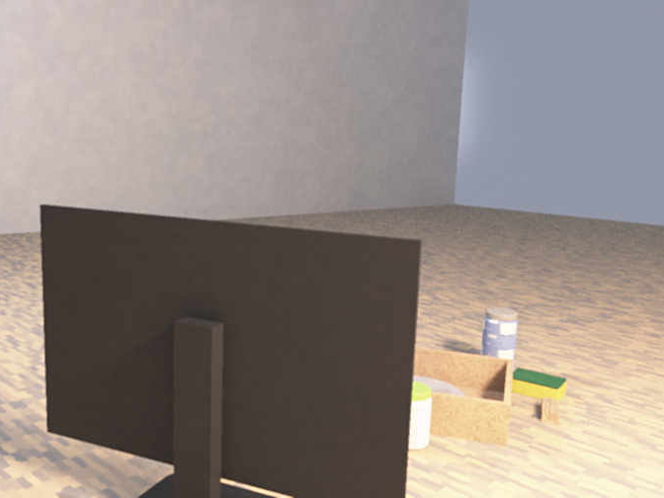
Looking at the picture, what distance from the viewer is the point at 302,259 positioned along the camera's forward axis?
0.73m

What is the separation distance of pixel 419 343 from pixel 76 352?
0.99 m

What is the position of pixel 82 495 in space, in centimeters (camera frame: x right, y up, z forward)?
(-35.2, -34.9, 89.3)

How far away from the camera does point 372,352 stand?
71.0cm

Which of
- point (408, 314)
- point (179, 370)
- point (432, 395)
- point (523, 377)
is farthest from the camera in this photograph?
point (523, 377)

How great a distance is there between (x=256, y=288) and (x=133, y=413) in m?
0.27

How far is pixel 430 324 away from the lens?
185.3 cm

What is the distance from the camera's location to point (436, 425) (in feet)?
3.69

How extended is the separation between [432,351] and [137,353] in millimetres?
714

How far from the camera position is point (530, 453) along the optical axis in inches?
42.21

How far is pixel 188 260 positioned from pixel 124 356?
175 mm

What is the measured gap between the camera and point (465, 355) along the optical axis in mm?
1345

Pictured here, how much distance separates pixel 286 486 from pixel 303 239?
31.0 cm

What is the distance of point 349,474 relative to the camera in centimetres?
74.2

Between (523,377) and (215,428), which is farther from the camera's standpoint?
(523,377)

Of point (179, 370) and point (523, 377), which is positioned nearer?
point (179, 370)

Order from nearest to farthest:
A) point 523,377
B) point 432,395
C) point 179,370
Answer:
point 179,370, point 432,395, point 523,377

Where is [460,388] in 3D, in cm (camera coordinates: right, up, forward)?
(27.7, -30.0, 134.6)

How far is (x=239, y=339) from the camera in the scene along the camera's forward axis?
0.78m

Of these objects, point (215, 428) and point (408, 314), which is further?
point (215, 428)

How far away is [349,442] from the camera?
0.74 meters

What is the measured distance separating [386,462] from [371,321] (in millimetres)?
166

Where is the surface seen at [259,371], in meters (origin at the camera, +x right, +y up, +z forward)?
(-0.089, -0.150, 0.771)
